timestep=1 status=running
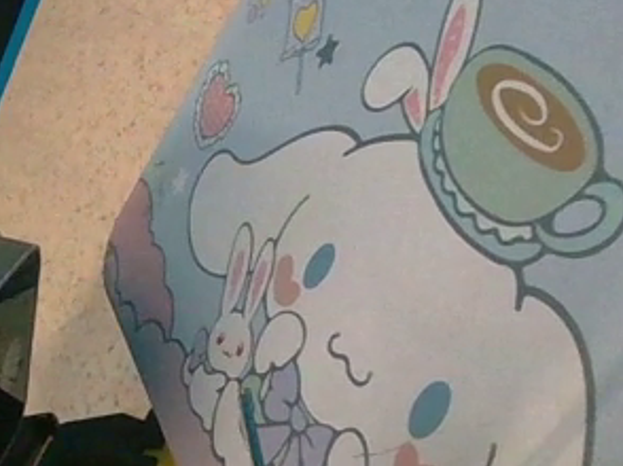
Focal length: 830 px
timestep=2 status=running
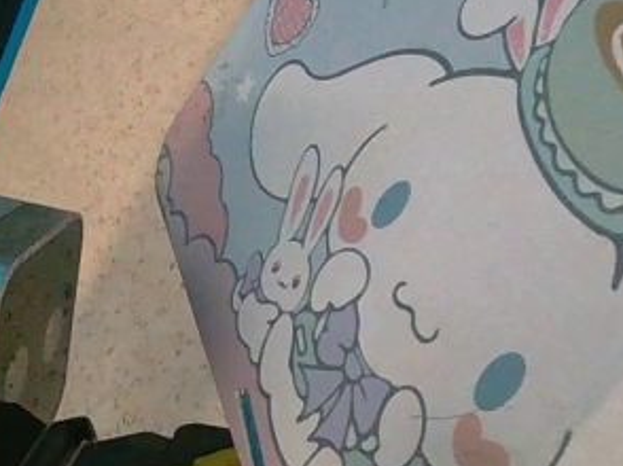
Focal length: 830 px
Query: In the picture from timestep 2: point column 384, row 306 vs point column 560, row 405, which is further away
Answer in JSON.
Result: {"estimate": "point column 384, row 306"}
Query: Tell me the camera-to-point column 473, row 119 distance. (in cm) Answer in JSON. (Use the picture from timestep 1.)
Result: {"estimate_cm": 11.2}
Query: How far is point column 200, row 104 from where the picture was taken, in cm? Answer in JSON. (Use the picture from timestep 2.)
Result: {"estimate_cm": 18.6}
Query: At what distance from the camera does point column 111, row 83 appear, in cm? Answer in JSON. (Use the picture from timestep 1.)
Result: {"estimate_cm": 43.5}
